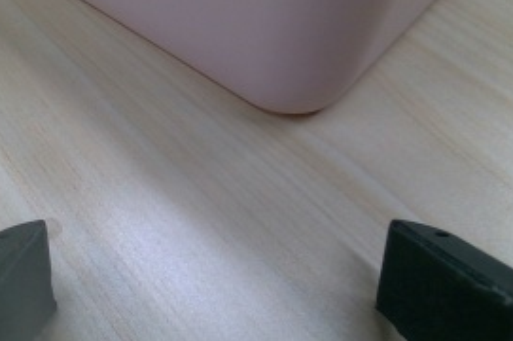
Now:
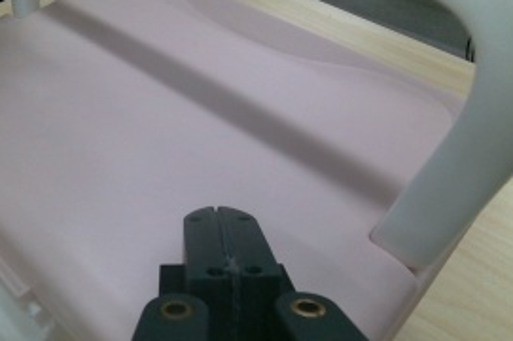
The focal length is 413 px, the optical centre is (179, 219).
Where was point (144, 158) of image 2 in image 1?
out of view
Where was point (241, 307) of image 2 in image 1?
moved
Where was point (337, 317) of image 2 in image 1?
on the gripper
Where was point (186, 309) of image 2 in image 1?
on the gripper
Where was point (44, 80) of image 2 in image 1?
out of view
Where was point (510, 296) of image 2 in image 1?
out of view
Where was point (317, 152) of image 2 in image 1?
out of view
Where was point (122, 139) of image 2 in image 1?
out of view
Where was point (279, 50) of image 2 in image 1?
out of view
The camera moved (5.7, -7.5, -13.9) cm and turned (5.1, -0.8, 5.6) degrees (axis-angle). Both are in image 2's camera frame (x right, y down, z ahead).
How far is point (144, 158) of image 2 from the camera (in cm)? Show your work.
In image 1: out of view, so can't triangulate
Depth ~ 13.4 cm
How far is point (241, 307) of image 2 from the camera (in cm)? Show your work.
In image 1: it moved, so can't triangulate
Depth ~ 7.7 cm
